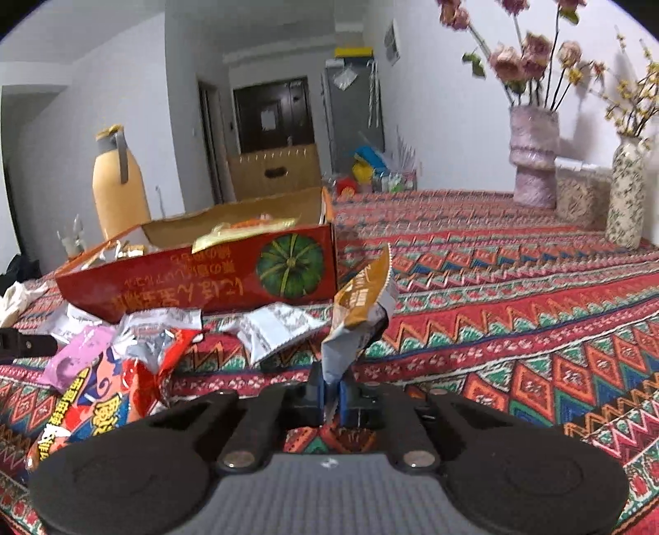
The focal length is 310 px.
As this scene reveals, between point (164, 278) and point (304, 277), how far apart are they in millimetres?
134

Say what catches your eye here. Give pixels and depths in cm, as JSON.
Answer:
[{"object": "red bag", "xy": [103, 399], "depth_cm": 14.2}]

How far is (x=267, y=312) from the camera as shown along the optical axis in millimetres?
229

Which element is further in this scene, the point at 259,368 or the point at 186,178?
the point at 186,178

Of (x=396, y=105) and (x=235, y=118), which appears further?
(x=235, y=118)

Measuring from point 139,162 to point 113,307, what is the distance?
2989 mm

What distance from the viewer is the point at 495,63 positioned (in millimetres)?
375

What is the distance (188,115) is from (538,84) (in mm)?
3288

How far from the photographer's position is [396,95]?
6.639 feet

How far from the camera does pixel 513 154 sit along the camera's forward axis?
1.862 ft

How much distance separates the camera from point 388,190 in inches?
78.70

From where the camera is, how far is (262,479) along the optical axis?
0.050 metres

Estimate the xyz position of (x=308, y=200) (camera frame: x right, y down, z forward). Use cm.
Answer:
(-3.4, -14.7, 45.1)

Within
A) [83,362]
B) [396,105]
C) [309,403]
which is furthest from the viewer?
[396,105]

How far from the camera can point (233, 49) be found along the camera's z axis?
10.981ft

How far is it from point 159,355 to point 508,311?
269 mm

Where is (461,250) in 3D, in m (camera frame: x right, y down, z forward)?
(0.164, -0.059, 0.359)

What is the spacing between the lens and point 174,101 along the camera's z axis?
2.251m
